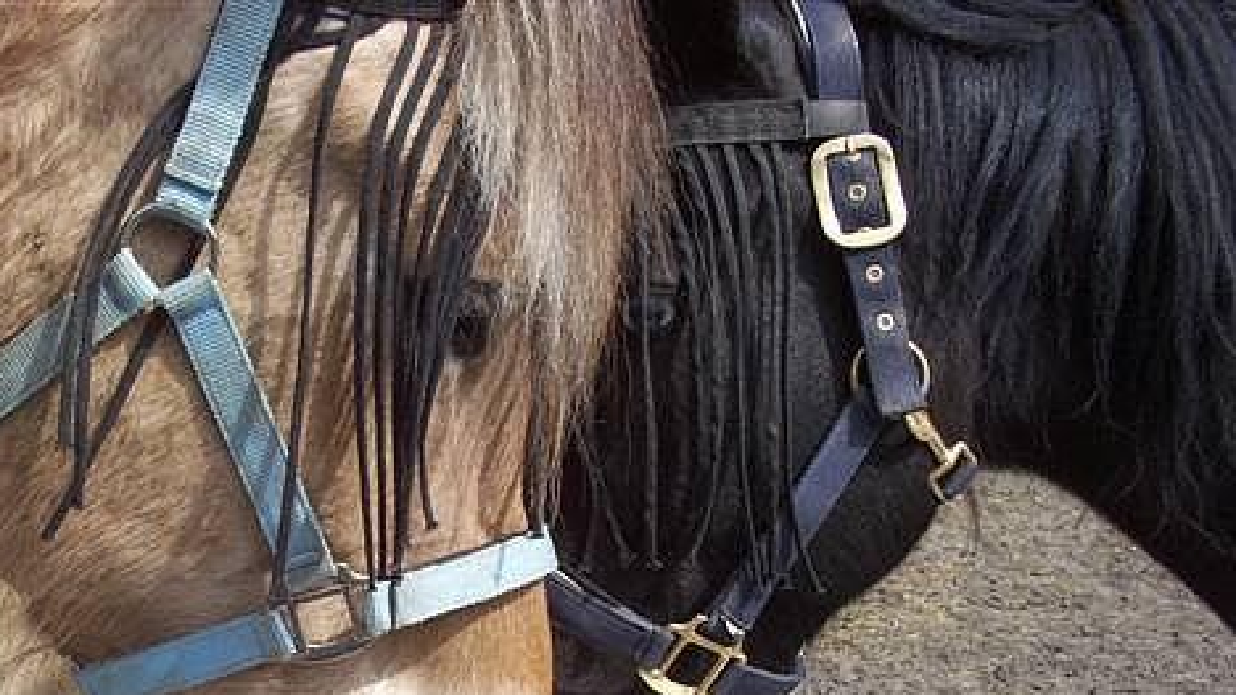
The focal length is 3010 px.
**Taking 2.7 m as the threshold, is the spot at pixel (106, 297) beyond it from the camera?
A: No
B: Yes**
A

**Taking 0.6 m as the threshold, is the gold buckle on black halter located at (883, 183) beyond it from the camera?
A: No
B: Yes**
B

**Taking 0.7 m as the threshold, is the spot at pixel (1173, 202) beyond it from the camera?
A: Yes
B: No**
A

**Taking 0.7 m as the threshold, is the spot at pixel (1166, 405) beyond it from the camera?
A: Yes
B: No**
A

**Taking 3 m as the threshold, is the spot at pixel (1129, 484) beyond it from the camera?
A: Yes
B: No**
B

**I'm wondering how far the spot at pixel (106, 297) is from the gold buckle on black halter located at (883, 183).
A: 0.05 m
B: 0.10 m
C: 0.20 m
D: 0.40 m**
D

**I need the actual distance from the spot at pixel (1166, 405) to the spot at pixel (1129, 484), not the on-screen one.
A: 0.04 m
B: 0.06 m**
B

